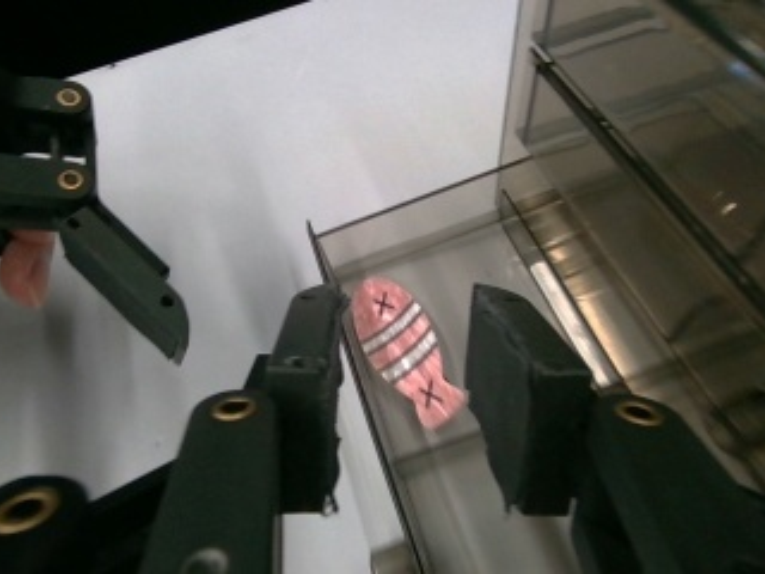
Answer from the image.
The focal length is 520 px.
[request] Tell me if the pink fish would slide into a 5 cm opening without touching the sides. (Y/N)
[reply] Y
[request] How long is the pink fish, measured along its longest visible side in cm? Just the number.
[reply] 6
